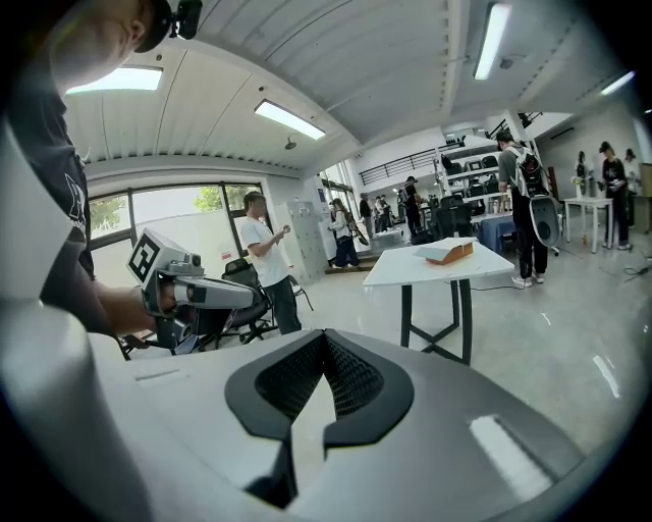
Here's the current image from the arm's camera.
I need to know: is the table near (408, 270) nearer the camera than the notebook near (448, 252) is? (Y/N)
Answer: N
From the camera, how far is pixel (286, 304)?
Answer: 130.0 centimetres
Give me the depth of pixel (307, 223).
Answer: 352.1 centimetres
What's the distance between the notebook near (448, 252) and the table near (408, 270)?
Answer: 22.3 centimetres
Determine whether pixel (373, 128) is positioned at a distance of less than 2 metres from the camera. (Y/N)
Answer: N
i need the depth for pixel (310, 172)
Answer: 393.8 centimetres
